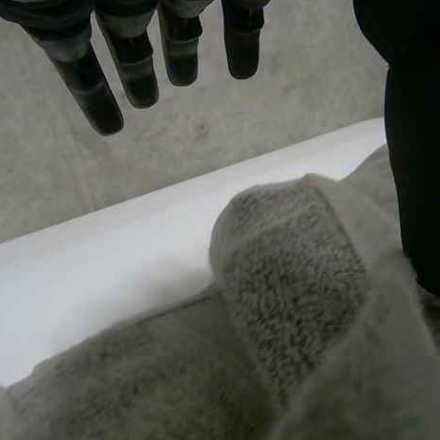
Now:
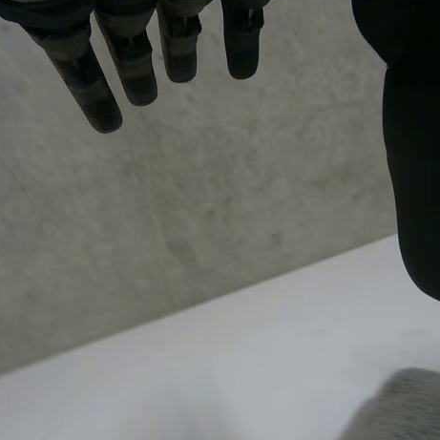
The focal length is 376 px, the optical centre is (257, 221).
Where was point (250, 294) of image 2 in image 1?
[177, 188]
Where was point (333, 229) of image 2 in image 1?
[264, 124]
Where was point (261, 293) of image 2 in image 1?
[189, 185]
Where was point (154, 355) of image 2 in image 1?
[62, 243]
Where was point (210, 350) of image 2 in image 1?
[132, 227]
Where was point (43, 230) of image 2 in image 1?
out of view
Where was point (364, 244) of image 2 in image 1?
[296, 142]
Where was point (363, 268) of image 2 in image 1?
[298, 155]
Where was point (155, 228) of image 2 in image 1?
[53, 110]
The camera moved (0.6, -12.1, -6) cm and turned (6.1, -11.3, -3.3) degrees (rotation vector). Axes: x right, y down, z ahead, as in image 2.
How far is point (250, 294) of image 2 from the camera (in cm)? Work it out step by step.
Match in image 1: (177, 188)
Lens distortion: small
Corrected for the turn = (177, 188) rotated by (-6.1, 11.3, 3.3) degrees = (253, 226)
Parallax in y = 226 − 294 = -68 px
Pixels from centre = 226 − 221 = 5 px
Depth = (focal length × move down − pixels from centre × move ahead) ÷ parallax = (376 × (-12.1) − 5 × (-6)) ÷ (-68) = (-4549.6 − (-30)) ÷ (-68) = -4519.6 ÷ (-68) = 66.5 cm
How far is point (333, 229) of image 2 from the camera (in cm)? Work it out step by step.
Match in image 1: (264, 124)
Lens distortion: small
Corrected for the turn = (264, 124) rotated by (-6.1, 11.3, 3.3) degrees = (343, 167)
Parallax in y = 167 − 229 = -62 px
Pixels from centre = 167 − 221 = -54 px
Depth = (focal length × move down − pixels from centre × move ahead) ÷ parallax = (376 × (-12.1) − (-54) × (-6)) ÷ (-62) = (-4549.6 − 324) ÷ (-62) = -4873.6 ÷ (-62) = 78.6 cm
